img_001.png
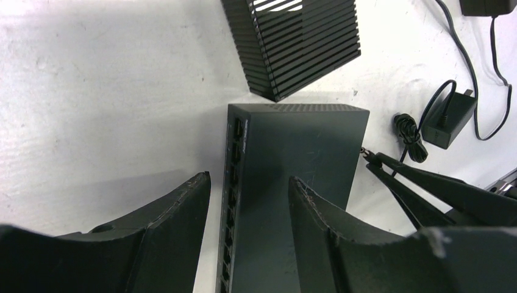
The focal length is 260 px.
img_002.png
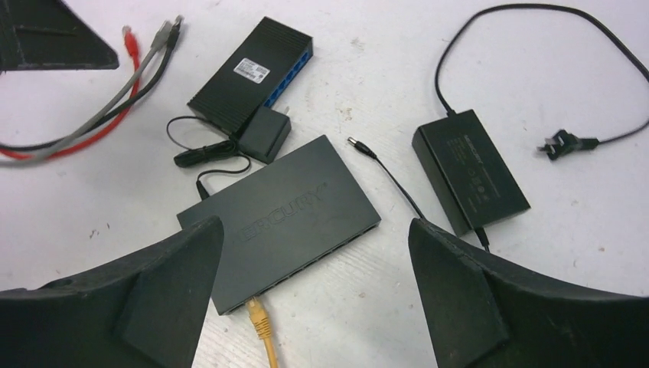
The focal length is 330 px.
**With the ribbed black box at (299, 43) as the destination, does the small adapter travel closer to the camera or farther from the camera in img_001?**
Closer

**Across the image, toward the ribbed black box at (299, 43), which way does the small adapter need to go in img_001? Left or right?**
Left

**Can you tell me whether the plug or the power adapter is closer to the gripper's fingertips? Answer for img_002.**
The power adapter

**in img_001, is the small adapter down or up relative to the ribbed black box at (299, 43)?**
Down

